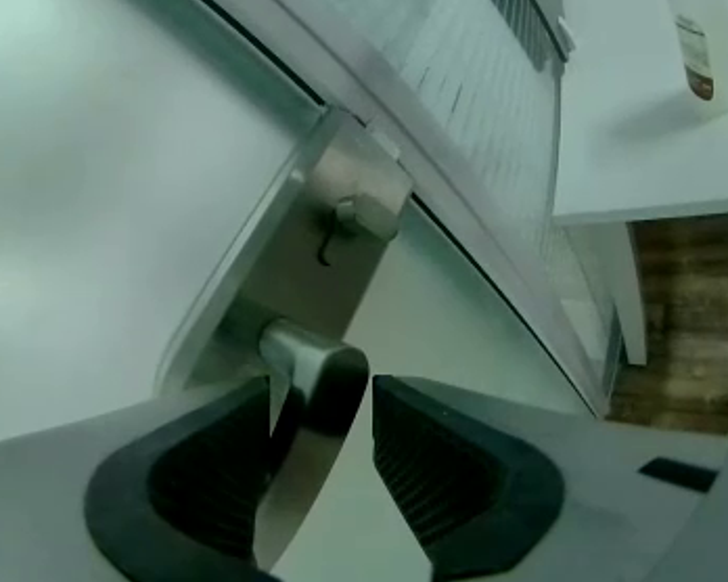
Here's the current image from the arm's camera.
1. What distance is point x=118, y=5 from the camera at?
Roughly 9.1 centimetres.
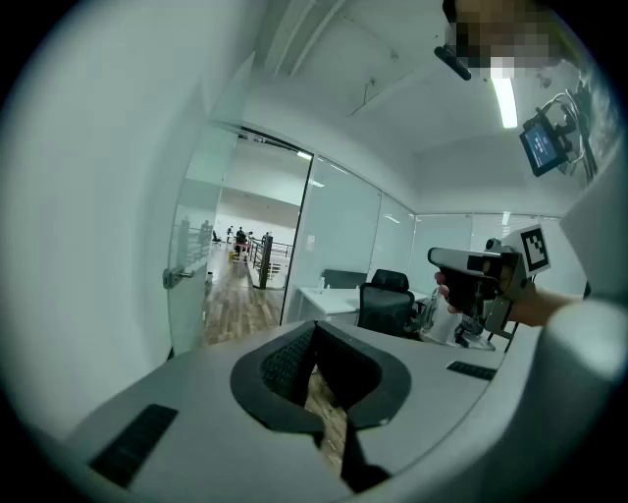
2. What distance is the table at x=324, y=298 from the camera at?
Roughly 144.9 centimetres.
